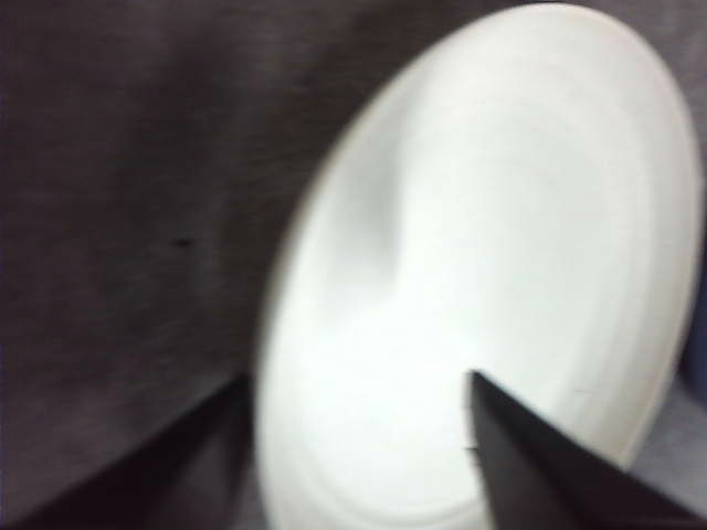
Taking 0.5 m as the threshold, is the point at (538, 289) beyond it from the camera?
No.
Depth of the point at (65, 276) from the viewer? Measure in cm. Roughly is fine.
11 cm.
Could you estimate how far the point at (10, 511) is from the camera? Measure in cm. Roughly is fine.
11 cm.
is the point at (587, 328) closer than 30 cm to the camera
Yes.
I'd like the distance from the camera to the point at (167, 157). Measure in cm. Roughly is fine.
11 cm.
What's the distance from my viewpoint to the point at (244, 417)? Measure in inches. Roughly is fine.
4 in.
